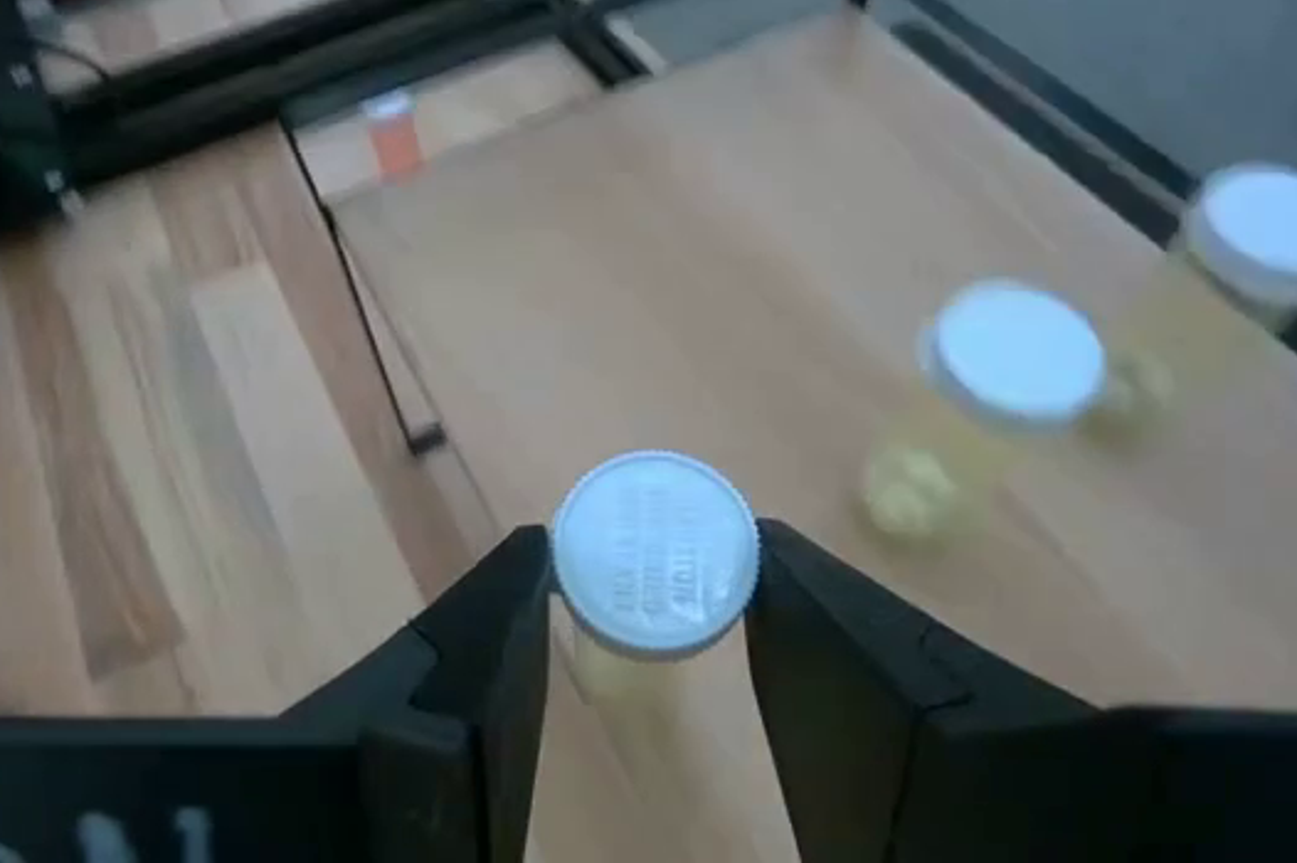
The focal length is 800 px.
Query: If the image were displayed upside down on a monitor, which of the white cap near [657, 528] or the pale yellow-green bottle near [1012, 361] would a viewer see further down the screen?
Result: the pale yellow-green bottle
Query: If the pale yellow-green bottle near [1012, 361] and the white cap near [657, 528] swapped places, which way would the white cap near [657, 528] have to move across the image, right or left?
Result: right
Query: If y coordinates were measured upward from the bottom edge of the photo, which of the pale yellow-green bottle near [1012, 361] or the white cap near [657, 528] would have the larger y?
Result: the pale yellow-green bottle
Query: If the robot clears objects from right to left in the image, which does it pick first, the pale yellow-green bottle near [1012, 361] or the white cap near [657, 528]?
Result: the pale yellow-green bottle
